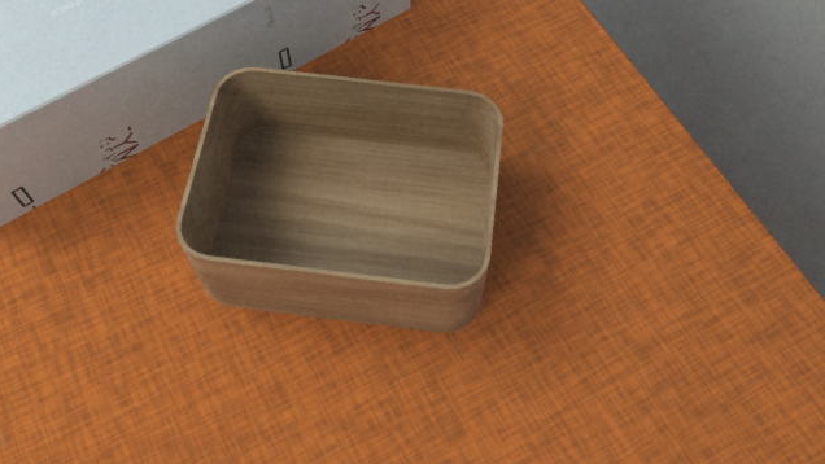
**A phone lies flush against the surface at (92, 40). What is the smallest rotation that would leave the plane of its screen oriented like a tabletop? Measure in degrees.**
~0 deg

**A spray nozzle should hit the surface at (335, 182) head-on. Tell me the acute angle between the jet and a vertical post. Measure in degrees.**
~0 deg

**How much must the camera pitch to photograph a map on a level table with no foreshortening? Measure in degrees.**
~27 deg

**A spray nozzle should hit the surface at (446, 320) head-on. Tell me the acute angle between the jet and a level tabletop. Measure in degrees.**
~0 deg

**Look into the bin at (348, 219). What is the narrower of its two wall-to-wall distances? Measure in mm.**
~76 millimetres

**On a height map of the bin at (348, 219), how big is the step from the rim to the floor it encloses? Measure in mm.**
~40 millimetres

